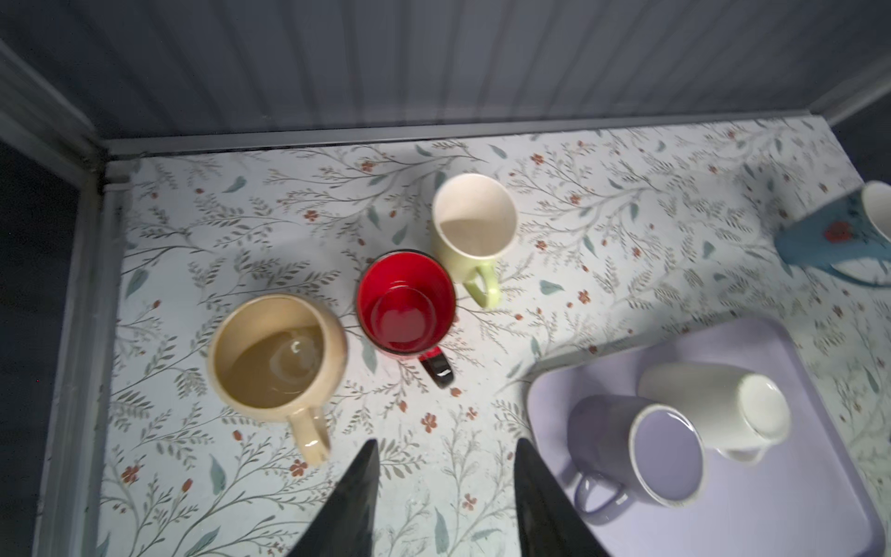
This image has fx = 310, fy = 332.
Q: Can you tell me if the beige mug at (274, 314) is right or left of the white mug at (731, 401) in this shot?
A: Left.
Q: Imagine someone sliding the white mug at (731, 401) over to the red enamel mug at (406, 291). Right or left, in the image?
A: Left.
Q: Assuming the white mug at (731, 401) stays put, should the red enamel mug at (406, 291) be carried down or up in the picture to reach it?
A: Down.
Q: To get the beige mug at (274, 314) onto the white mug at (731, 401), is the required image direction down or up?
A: Down.
